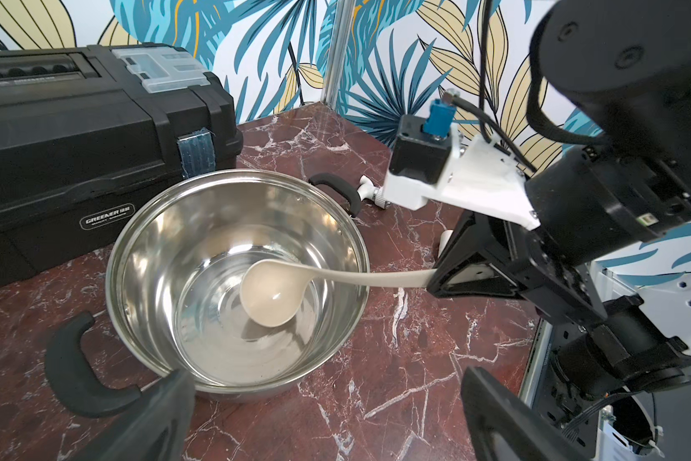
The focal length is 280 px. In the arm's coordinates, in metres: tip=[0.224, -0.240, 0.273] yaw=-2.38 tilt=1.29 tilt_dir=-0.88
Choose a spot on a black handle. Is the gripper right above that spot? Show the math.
Black handle: pixel (74, 374)
Where the gripper would land: below the picture
Error right in the picture ≈ -0.149 m
Error up in the picture ≈ 0.040 m
Picture right, in the arm's axes = (cos(yaw), sin(yaw)) = (cos(-2.38), sin(-2.38)) = (-0.724, -0.690)
Picture up, in the arm's axes = (-sin(yaw), cos(yaw)) = (0.690, -0.724)
Move = error right × picture right + error up × picture up = -0.149 × (-0.724, -0.690) + 0.040 × (0.690, -0.724) = (0.135, 0.074) m
Target = tip + move = (0.224, -0.240) + (0.135, 0.074) = (0.359, -0.166) m
Distance to move = √(0.135² + 0.074²) = 0.154 m
Lined up (within 0.02 m)? 0.154 ≥ 0.02, so no
